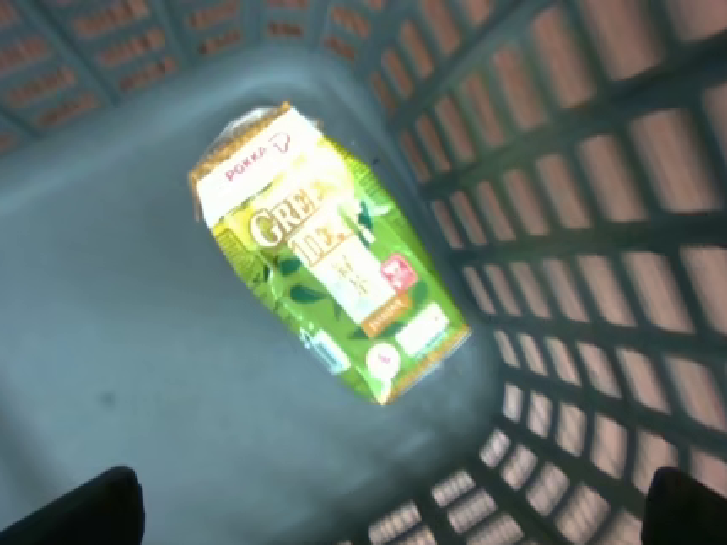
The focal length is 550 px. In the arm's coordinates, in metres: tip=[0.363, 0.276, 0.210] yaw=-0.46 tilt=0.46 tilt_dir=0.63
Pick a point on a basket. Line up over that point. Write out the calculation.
Basket: pixel (645, 154)
Spot straight below the gripper: (299, 355)
Gap right in the image ≈ 0.074 m
Gap up in the image ≈ 0.070 m
Image right, in the arm's axes = (cos(yaw), sin(yaw)) = (cos(-0.46), sin(-0.46)) = (0.896, -0.444)
Image up, in the arm's axes = (-sin(yaw), cos(yaw)) = (0.444, 0.896)
Move = gap right * image right + gap up * image up = 0.074 * (0.896, -0.444) + 0.070 * (0.444, 0.896) = (0.097, 0.030) m
Target = tip + move = (0.363, 0.276) + (0.097, 0.030) = (0.460, 0.306) m
Length of the move = sqrt(0.097^2 + 0.030^2) = 0.102 m
Lined up to begin with (within 0.02 m)? 0.102 >= 0.02, so no
